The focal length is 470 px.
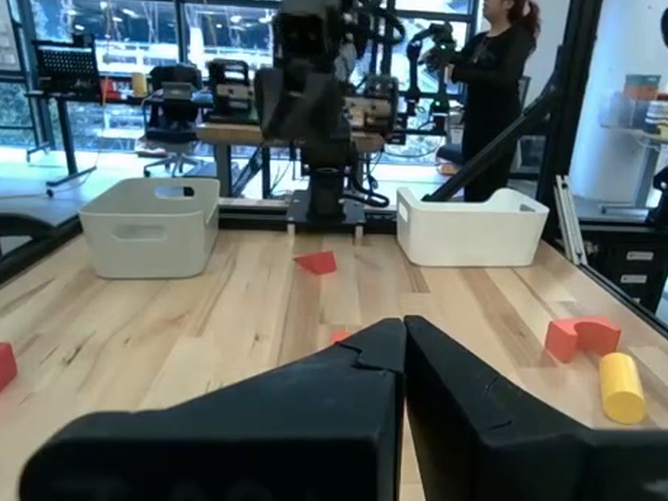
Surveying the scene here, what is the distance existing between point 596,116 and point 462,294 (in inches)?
148.63

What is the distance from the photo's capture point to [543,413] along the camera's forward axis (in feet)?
0.198

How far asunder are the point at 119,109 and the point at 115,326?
4.382m

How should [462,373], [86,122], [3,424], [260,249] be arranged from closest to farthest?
[462,373] → [3,424] → [260,249] → [86,122]

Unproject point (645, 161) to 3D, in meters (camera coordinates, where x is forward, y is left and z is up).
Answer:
(3.669, -2.527, 0.718)

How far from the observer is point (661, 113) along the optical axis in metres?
3.419

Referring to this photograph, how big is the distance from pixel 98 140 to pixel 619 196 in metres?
4.616

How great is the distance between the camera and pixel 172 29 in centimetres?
396.4

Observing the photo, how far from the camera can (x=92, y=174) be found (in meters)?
4.351

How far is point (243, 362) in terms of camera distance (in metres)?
0.421

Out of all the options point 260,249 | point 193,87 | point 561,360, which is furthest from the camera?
point 193,87

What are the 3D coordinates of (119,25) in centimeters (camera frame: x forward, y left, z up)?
(396.4, 176.2, 185.5)

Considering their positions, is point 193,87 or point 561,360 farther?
point 193,87

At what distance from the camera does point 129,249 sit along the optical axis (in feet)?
1.791

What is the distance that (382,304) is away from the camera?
1.761ft

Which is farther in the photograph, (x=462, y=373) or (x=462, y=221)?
(x=462, y=221)

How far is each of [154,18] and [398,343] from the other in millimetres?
4551

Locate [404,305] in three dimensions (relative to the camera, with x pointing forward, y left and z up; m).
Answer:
(0.534, -0.081, -0.063)

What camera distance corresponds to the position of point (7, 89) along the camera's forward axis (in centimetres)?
430.7

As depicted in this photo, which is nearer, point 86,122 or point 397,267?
point 397,267

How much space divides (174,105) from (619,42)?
341.3cm

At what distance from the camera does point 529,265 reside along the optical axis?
661mm

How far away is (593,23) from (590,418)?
0.594 meters
